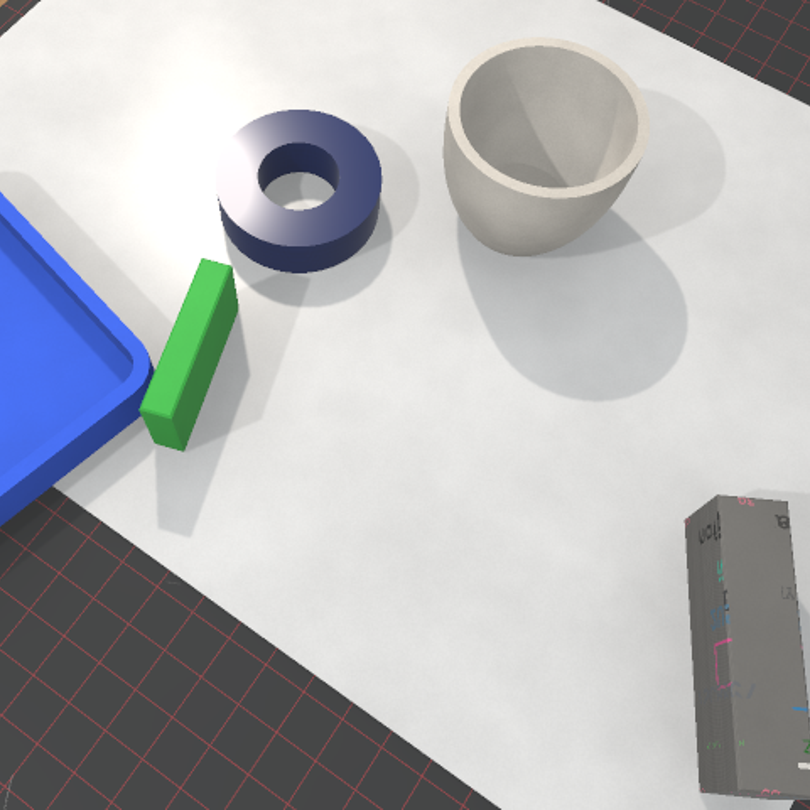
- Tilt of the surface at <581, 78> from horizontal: 88°
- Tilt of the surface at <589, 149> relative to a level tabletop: 76°
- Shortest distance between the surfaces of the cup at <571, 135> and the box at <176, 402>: 87 mm
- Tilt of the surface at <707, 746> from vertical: 0°
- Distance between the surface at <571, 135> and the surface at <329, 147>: 96 mm
